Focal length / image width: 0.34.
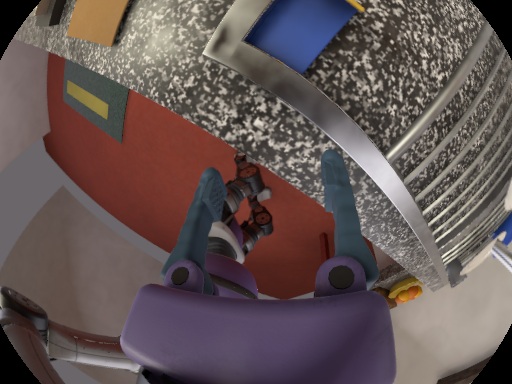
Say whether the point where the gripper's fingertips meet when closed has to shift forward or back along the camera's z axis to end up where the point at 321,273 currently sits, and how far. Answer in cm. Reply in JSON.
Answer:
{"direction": "back", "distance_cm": 8.2}

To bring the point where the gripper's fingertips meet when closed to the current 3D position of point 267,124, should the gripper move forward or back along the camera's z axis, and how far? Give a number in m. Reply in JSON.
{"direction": "forward", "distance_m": 0.040}

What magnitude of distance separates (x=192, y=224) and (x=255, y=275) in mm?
2684

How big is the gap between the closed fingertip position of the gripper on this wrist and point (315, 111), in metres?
0.073

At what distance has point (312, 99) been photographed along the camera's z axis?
13.3 cm

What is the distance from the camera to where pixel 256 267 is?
2.271 metres

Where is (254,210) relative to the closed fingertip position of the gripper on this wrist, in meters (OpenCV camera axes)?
(-0.021, 0.137, 1.021)

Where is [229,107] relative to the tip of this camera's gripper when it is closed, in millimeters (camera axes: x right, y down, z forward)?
(-40, -76, 34)

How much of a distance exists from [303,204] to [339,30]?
1.379 metres

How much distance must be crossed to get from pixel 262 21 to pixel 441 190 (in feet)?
1.120

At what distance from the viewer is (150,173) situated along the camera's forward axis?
1.492 meters

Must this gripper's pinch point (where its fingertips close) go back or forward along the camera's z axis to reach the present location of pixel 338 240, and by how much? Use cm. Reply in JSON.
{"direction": "back", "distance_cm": 6.8}

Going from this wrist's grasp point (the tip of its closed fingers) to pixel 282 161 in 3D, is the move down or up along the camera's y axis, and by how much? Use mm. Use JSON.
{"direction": "up", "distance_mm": 22}

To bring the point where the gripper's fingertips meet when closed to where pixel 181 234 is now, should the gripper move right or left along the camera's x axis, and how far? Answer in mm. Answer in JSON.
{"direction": "left", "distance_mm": 53}

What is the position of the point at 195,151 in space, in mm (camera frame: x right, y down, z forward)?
(-467, -313, 1261)

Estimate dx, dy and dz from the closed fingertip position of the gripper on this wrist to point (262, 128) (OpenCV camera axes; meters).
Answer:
(-0.004, -0.055, 0.044)

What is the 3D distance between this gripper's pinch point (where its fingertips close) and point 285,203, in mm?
1329

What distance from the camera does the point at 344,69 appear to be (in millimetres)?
122

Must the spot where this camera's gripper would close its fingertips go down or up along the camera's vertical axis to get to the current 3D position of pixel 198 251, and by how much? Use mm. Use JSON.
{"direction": "down", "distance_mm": 46}

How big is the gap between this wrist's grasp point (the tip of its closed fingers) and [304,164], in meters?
0.080
